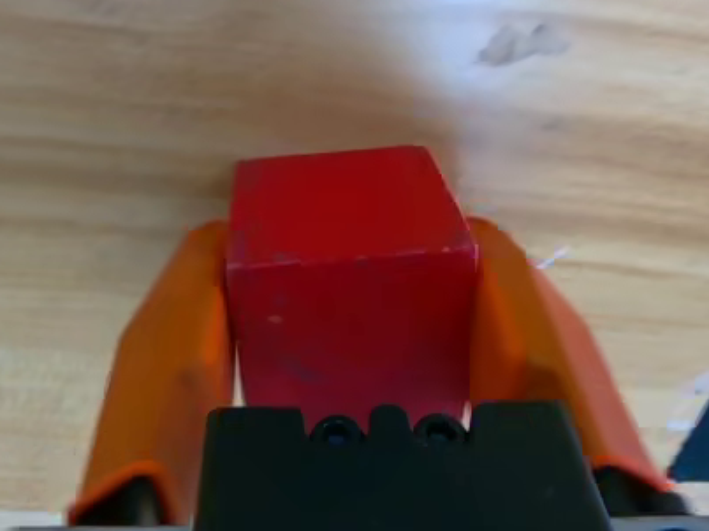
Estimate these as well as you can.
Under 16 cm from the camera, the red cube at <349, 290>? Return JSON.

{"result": true}

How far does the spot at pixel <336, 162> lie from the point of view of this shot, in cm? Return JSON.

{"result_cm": 13.9}

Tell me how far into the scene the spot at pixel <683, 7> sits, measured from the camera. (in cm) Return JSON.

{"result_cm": 13.4}

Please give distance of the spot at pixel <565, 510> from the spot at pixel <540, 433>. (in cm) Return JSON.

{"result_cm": 1.0}

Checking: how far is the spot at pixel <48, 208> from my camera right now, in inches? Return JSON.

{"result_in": 5.6}

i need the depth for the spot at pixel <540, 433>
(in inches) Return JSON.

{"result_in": 3.1}

